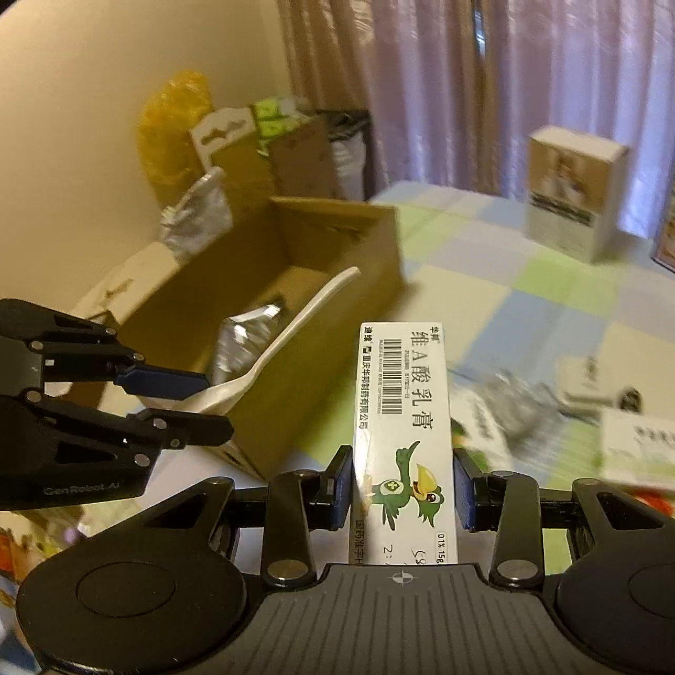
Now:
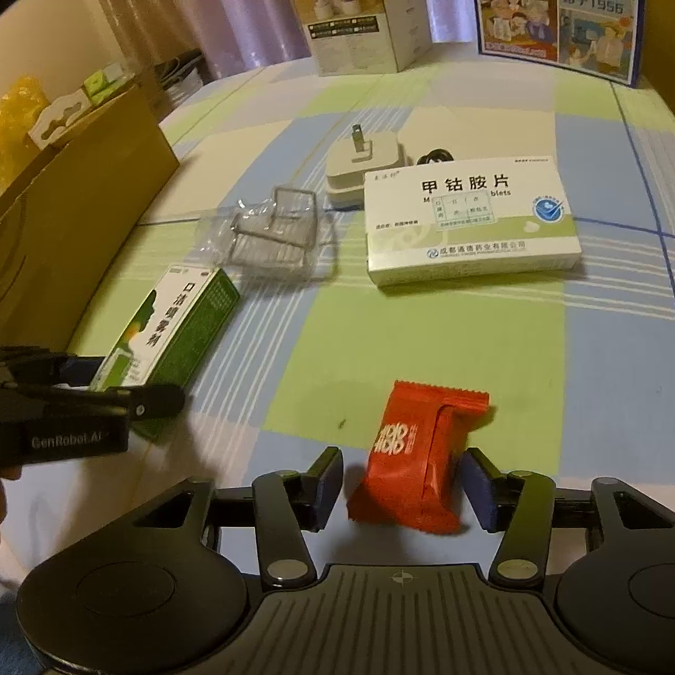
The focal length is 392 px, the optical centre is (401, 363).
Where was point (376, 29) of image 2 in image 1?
[587, 223]
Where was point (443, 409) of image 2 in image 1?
hidden
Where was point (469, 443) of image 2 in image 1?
hidden
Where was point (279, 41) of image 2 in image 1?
[446, 133]
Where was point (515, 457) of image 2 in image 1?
hidden
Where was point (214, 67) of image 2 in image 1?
[377, 134]
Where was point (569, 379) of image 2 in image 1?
hidden
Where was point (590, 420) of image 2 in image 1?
out of view
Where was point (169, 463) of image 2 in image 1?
hidden
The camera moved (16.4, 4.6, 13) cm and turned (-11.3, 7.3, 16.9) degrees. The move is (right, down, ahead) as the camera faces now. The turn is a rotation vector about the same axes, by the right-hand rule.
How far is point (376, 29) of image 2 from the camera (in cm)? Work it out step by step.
In image 1: (587, 223)
Lens distortion: too large to triangulate
Depth by eye ≈ 35.9 cm
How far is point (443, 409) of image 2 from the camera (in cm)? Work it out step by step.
In image 1: hidden, so can't triangulate
Depth by eye ≈ 14.7 cm
